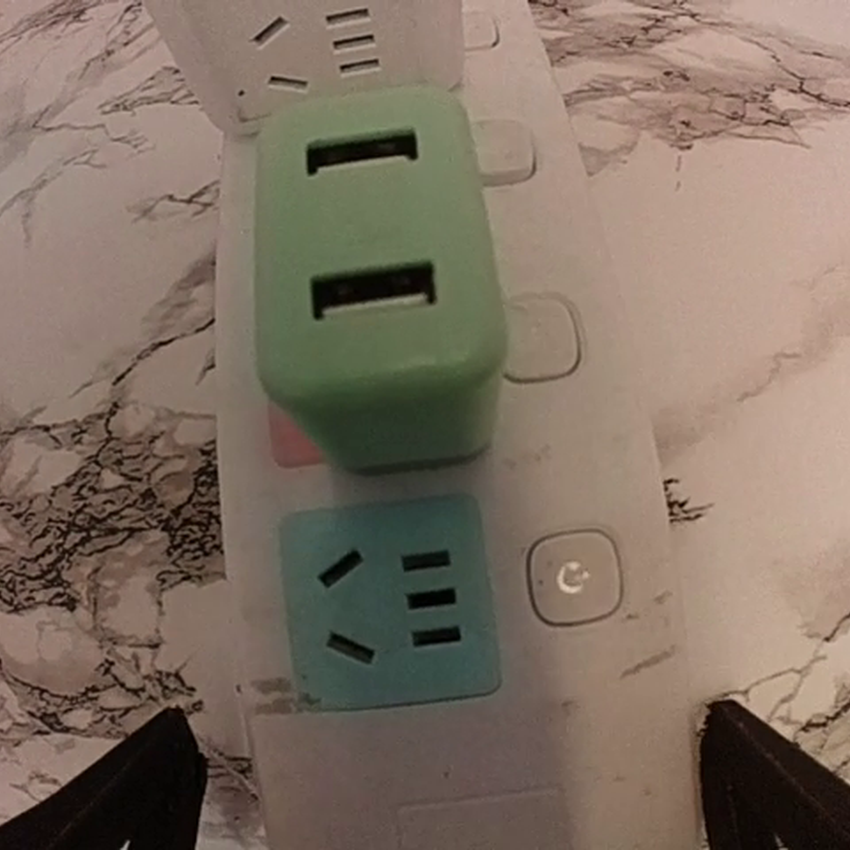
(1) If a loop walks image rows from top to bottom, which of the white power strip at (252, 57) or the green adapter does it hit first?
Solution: the white power strip
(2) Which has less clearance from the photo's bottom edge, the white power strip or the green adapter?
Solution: the green adapter
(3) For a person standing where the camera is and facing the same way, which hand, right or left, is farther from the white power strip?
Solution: right
